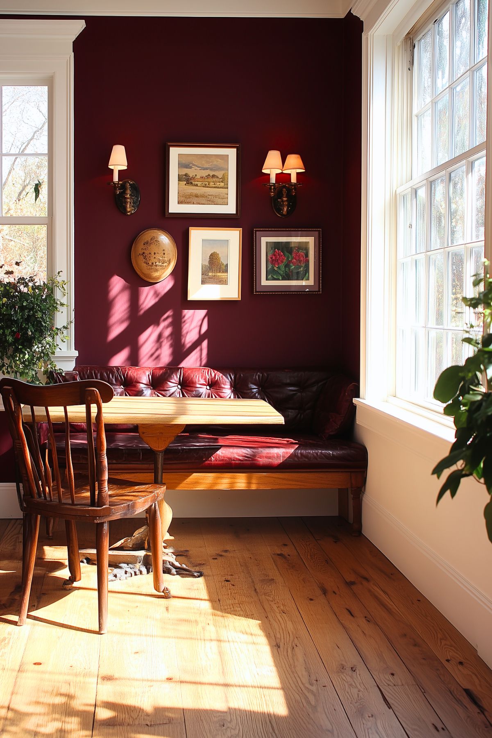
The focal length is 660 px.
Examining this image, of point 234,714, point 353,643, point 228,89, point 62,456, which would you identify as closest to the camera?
point 234,714

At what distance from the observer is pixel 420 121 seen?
3.42m

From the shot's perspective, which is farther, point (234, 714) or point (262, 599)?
point (262, 599)

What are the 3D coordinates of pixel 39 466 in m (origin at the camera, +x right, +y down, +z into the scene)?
(-0.83, 0.39, 2.64)

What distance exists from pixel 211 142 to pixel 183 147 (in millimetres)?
197

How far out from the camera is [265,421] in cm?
297

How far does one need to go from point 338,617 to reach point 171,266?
2.56 meters

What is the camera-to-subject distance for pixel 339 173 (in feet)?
14.7

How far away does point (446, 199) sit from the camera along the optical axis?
3.05 meters

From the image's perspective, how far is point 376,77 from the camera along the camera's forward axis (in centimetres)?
371

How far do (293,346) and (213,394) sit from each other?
686 millimetres

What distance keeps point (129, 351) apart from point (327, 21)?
257cm

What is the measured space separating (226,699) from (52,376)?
8.28 ft

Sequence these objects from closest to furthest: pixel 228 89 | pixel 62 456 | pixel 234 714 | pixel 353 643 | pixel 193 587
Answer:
1. pixel 234 714
2. pixel 353 643
3. pixel 193 587
4. pixel 62 456
5. pixel 228 89

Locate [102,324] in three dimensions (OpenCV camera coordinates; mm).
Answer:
(-961, -299, 4410)

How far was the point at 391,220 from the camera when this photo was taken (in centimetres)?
372

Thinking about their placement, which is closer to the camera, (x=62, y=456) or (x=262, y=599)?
(x=262, y=599)

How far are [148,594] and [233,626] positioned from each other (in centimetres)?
51

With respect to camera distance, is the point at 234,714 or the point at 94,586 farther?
the point at 94,586

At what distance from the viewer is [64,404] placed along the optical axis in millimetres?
2406

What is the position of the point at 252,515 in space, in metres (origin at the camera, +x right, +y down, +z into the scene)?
(0.04, 0.93, 4.18)

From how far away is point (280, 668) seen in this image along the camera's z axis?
90.4 inches

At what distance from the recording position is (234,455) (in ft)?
12.2
